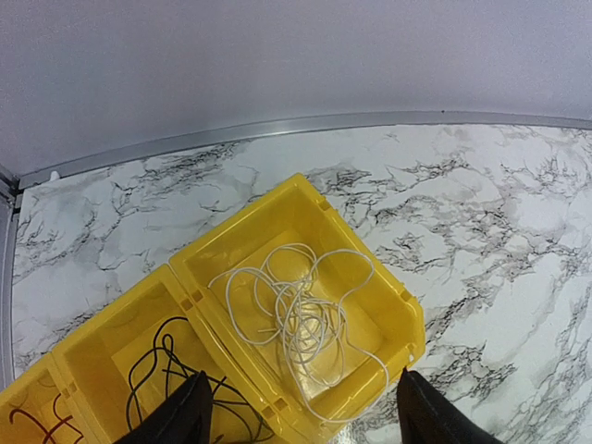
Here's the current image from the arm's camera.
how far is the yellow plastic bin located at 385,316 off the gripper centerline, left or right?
6.7 cm right, roughly.
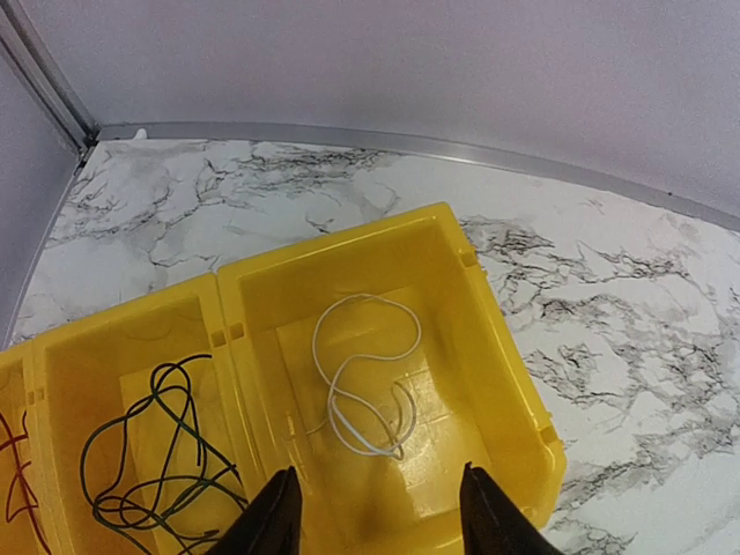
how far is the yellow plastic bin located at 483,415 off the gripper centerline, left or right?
5.8 cm right, roughly.
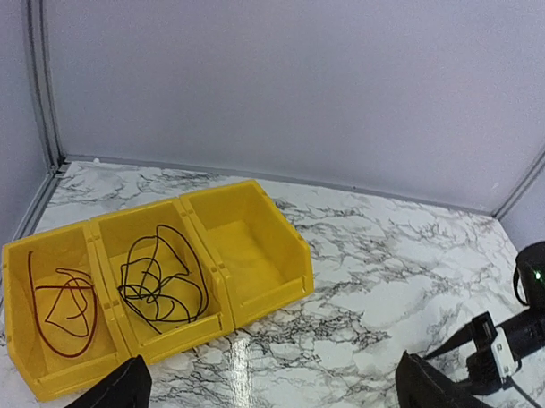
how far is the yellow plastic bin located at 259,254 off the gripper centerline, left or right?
1.7 cm left, roughly.
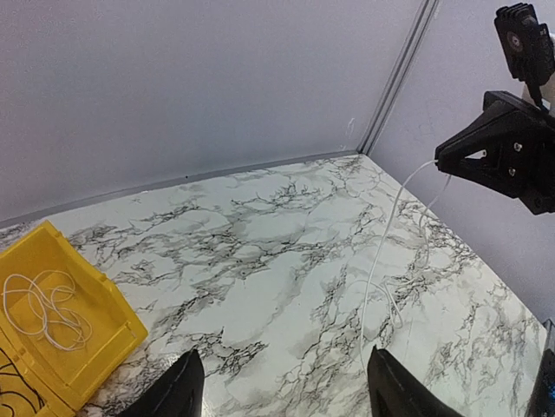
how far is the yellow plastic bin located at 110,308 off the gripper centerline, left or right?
19.1 cm left, roughly.
